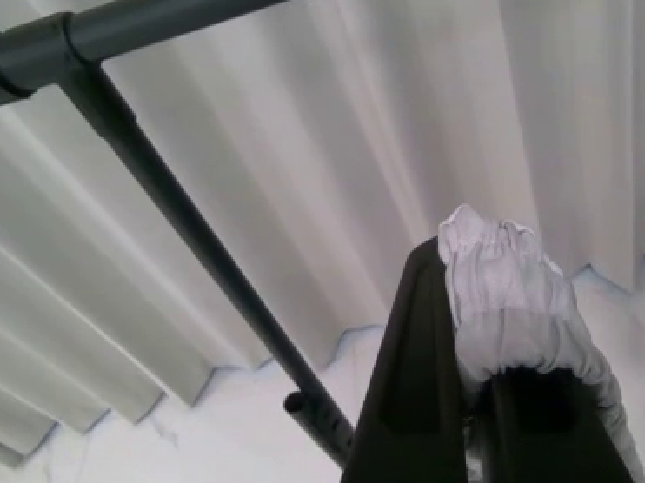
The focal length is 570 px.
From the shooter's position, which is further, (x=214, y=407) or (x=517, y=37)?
(x=214, y=407)

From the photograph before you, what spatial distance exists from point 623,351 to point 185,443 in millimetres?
1117

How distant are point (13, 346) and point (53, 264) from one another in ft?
0.99

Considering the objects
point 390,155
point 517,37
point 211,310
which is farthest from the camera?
point 211,310

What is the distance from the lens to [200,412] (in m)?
1.55

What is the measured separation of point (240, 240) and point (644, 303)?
0.95 meters

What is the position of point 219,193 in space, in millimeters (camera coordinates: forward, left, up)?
(1163, 197, 92)

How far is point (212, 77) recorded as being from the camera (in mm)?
1001

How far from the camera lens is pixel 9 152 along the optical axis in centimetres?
109.0

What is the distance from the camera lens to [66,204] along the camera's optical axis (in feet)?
3.88

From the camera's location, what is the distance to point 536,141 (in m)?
1.06

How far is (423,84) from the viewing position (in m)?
0.99

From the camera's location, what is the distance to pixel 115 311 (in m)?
1.38

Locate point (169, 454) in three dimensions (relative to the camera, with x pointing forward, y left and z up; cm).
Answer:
(149.5, 39.0, -55.5)

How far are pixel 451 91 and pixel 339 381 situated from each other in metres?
0.79

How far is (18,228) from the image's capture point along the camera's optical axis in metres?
1.19

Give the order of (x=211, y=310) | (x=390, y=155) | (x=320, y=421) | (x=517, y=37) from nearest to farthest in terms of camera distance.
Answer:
(x=320, y=421), (x=517, y=37), (x=390, y=155), (x=211, y=310)

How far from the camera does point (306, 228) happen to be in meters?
1.27

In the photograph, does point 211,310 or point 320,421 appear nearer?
point 320,421

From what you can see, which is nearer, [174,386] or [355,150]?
[355,150]

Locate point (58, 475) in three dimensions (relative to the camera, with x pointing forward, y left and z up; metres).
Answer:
(1.593, 0.705, -0.635)

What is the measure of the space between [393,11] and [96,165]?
60.7 cm

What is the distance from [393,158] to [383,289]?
37.9 centimetres
